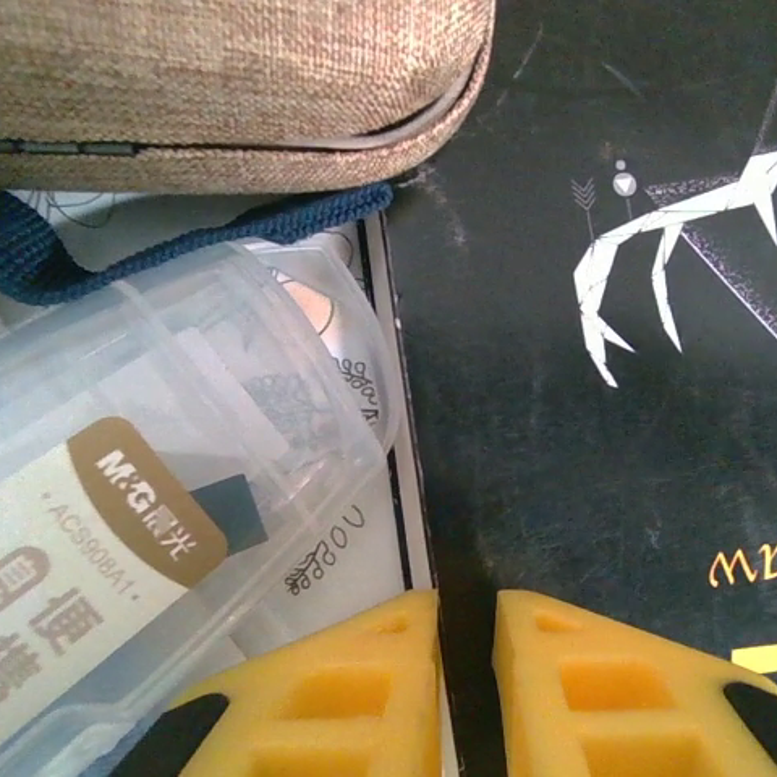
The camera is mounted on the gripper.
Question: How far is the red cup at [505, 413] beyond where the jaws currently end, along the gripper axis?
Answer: no red cup visible

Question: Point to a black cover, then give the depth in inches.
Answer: [669, 407], 3.7 in

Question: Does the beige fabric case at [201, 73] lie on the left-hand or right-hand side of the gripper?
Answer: left

